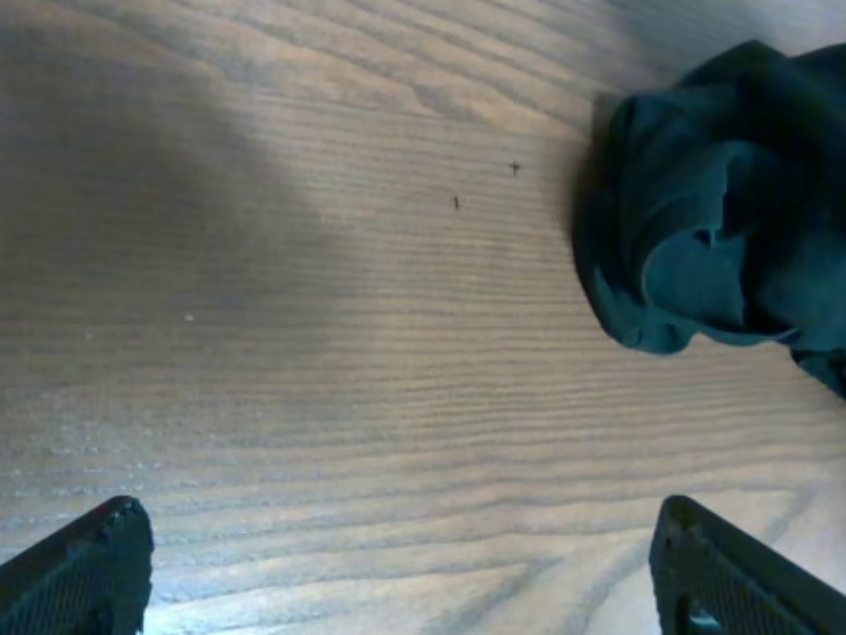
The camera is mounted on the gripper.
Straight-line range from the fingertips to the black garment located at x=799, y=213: 24.5 centimetres.
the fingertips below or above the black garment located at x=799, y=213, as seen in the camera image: Below.
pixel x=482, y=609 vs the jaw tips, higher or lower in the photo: Lower.
